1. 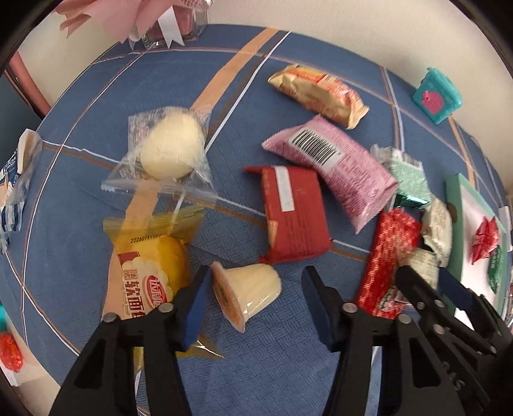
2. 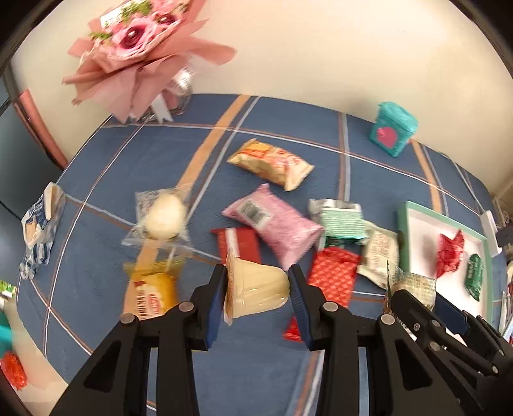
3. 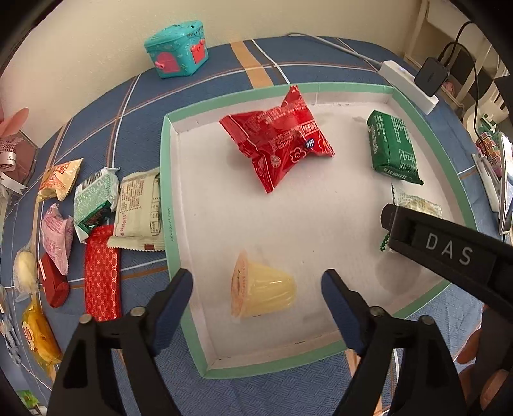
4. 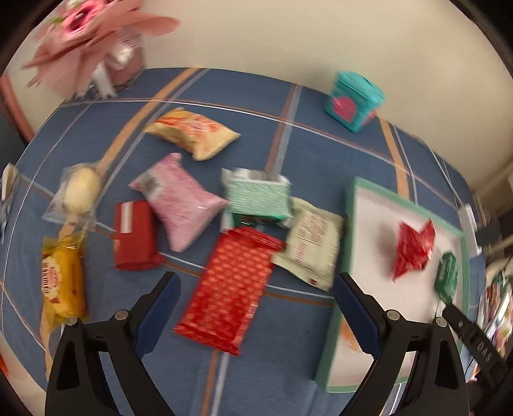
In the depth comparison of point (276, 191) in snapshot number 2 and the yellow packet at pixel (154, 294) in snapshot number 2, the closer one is the yellow packet at pixel (154, 294) in snapshot number 2.
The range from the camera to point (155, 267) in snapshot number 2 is 18.4 centimetres.
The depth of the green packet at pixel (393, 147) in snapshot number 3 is 14.0 centimetres.
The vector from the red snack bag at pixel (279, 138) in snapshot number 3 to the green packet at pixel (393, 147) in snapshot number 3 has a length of 11.1 centimetres.
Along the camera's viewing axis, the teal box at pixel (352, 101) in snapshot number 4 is 24.0 centimetres out.
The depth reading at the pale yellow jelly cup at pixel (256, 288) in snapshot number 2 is 10.5 centimetres.
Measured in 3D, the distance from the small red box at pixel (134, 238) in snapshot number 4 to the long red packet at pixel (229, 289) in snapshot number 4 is 10.1 centimetres.
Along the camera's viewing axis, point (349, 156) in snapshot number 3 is 16.8 centimetres out.
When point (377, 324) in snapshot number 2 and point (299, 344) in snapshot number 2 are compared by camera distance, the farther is point (299, 344) in snapshot number 2.
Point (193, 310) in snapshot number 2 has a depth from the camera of 7.4 centimetres.
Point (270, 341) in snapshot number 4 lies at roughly 16.2 centimetres from the camera.
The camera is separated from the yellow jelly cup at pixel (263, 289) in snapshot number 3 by 11.5 centimetres.
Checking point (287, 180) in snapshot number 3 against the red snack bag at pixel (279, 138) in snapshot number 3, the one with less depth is the red snack bag at pixel (279, 138) in snapshot number 3.
